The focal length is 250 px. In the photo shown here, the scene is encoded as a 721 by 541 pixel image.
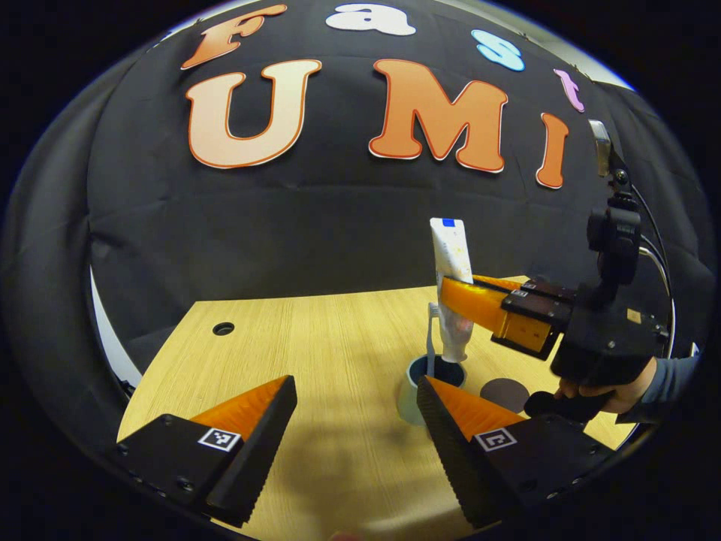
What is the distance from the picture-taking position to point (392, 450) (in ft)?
0.76

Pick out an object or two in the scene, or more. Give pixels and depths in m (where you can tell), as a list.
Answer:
- coaster (505, 390): 0.322 m
- toothbrush (429, 344)
- cup (411, 387)
- toothpaste (451, 251)
- table (297, 352): 0.446 m

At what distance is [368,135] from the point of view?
1.565 feet

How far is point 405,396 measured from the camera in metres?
0.29

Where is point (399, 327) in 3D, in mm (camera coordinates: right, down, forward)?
(91, 153, 538)

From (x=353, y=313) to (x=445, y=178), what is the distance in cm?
47.5

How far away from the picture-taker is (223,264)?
56.3 cm

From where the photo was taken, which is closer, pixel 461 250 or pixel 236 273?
pixel 461 250

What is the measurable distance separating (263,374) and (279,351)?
7.7 centimetres

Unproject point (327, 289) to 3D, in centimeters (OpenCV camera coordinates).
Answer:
(-9.2, 6.1, 66.3)

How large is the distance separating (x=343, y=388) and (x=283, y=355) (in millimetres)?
149

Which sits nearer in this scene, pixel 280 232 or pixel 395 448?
pixel 395 448

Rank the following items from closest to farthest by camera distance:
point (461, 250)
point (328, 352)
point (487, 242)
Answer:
point (461, 250) → point (328, 352) → point (487, 242)

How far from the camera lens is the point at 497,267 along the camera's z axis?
74.2 centimetres

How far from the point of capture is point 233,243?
0.55 metres

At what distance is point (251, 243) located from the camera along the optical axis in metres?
0.56

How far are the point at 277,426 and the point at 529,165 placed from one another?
0.92 m

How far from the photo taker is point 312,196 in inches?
21.04
